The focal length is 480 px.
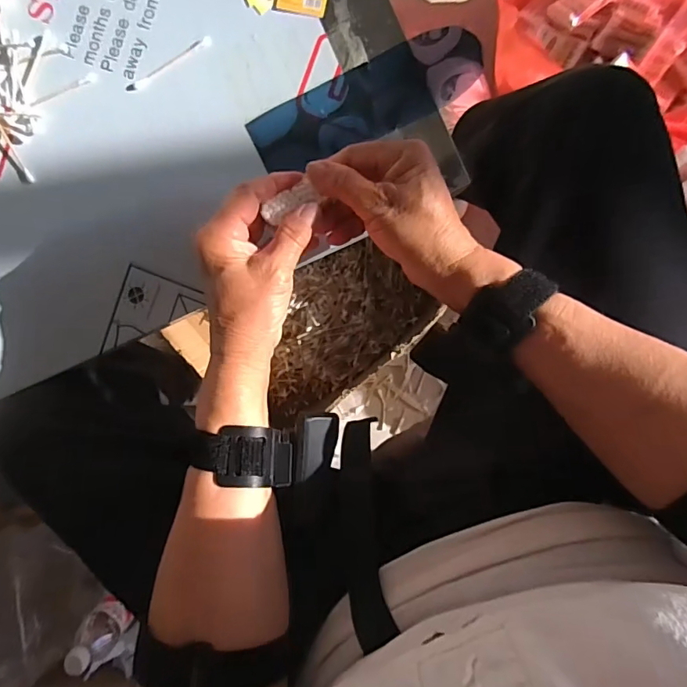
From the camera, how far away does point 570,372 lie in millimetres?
268

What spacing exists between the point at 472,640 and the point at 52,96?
0.474m

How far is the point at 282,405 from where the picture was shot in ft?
2.790

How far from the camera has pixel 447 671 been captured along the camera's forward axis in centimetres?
18.0

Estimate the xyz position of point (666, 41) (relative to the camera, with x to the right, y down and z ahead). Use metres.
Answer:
(0.448, -0.425, 0.680)

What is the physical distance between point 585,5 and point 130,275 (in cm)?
74.8

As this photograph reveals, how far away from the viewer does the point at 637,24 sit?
684 millimetres

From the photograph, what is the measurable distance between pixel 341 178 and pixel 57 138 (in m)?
0.268

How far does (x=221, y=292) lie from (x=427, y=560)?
0.201m

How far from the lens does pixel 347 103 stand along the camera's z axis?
382mm

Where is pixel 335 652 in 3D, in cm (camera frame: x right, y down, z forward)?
(-0.6, 17.4, 28.8)

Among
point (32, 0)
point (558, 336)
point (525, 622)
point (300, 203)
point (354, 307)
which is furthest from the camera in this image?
point (354, 307)

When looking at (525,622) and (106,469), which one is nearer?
(525,622)

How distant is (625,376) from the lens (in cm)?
25.3

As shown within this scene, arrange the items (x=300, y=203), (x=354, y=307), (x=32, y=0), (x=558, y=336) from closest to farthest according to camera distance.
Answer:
(x=558, y=336) → (x=300, y=203) → (x=32, y=0) → (x=354, y=307)

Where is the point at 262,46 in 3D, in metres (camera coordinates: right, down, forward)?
(-0.067, -0.245, 0.375)

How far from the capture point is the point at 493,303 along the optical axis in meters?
0.276

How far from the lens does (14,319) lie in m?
0.409

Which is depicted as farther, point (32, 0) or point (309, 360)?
point (309, 360)

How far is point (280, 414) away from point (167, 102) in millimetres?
574

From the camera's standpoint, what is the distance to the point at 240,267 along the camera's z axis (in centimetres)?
29.0

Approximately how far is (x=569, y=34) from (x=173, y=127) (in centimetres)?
64.3

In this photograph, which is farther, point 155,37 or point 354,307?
point 354,307
